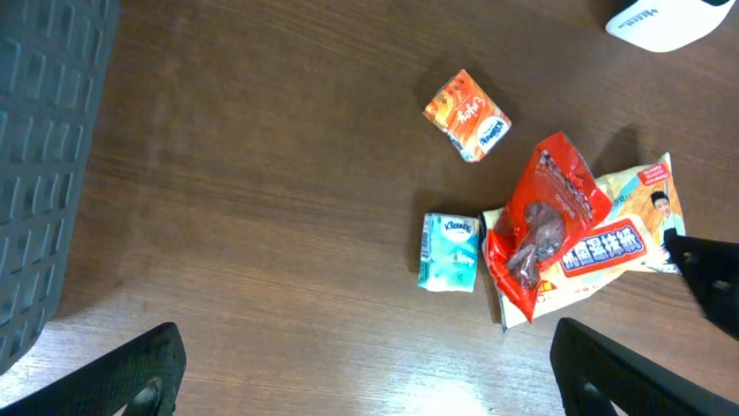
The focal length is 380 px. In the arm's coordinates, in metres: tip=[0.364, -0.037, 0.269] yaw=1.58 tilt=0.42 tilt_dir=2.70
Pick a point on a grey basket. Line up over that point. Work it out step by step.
Grey basket: pixel (58, 32)
Where the gripper would land: (315, 220)
Offset right in the picture ≈ -0.166 m
Offset up in the picture ≈ 0.133 m
Picture right, in the arm's axes = (cos(yaw), sin(yaw)) = (cos(1.58), sin(1.58)) = (-0.009, 1.000)
Picture up, in the arm's axes = (-sin(yaw), cos(yaw)) = (-1.000, -0.009)
Move = offset right × picture right + offset up × picture up = -0.166 × (-0.009, 1.000) + 0.133 × (-1.000, -0.009) = (-0.132, -0.167) m
Target = tip + move = (0.364, -0.037) + (-0.132, -0.167) = (0.232, -0.204) m
Length of the move = √((-0.132)² + (-0.167)²) = 0.213 m
Lined up to begin with (within 0.02 m)? 0.213 ≥ 0.02, so no
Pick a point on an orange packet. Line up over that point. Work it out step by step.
Orange packet: pixel (463, 111)
Where the gripper would land: (315, 220)
Offset right in the picture ≈ 0.139 m
Offset up in the picture ≈ 0.107 m
Picture right, in the arm's axes = (cos(yaw), sin(yaw)) = (cos(1.58), sin(1.58)) = (-0.009, 1.000)
Picture up, in the arm's axes = (-sin(yaw), cos(yaw)) = (-1.000, -0.009)
Move = offset right × picture right + offset up × picture up = 0.139 × (-0.009, 1.000) + 0.107 × (-1.000, -0.009) = (-0.108, 0.138) m
Target = tip + move = (0.364, -0.037) + (-0.108, 0.138) = (0.256, 0.101) m
Length of the move = √((-0.108)² + 0.138²) = 0.175 m
Lined up to begin with (within 0.02 m)? 0.175 ≥ 0.02, so no
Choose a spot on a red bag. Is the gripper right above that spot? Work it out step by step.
Red bag: pixel (558, 206)
Where the gripper would land: (315, 220)
Offset right in the picture ≈ 0.223 m
Offset up in the picture ≈ 0.018 m
Picture right, in the arm's axes = (cos(yaw), sin(yaw)) = (cos(1.58), sin(1.58)) = (-0.009, 1.000)
Picture up, in the arm's axes = (-sin(yaw), cos(yaw)) = (-1.000, -0.009)
Move = offset right × picture right + offset up × picture up = 0.223 × (-0.009, 1.000) + 0.018 × (-1.000, -0.009) = (-0.020, 0.223) m
Target = tip + move = (0.364, -0.037) + (-0.020, 0.223) = (0.344, 0.186) m
Length of the move = √((-0.020)² + 0.223²) = 0.224 m
Lined up (within 0.02 m)? 0.224 ≥ 0.02, so no
